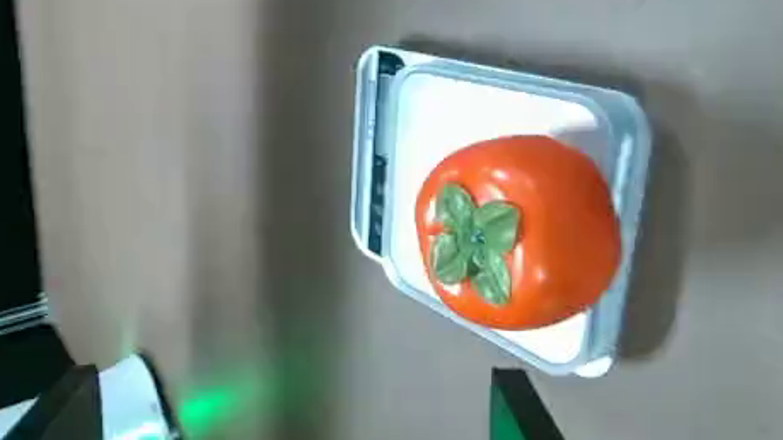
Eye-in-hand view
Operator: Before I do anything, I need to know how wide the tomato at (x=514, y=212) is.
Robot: 3.1 in
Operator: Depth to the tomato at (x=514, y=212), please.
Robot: 9.7 in
